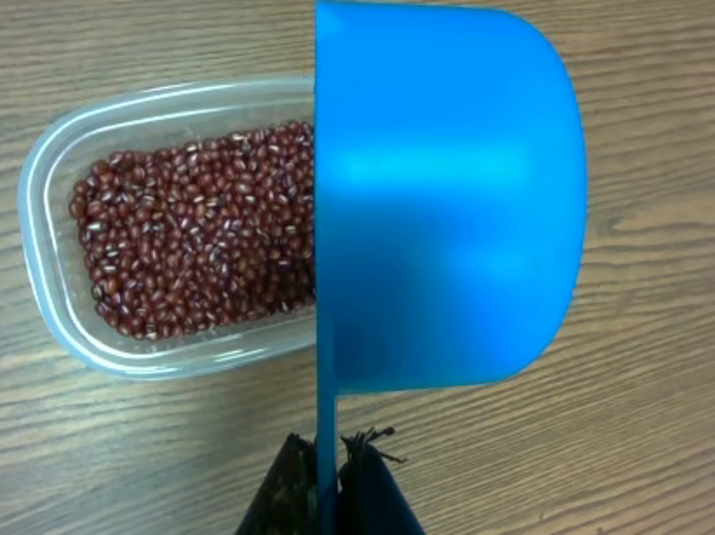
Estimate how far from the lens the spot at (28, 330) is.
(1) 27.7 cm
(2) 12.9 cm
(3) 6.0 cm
(1) 27.7 cm
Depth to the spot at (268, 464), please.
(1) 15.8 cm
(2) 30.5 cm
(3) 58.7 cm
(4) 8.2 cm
(2) 30.5 cm
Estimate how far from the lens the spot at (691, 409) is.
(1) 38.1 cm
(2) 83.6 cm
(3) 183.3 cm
(1) 38.1 cm
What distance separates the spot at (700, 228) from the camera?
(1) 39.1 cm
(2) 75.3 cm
(1) 39.1 cm
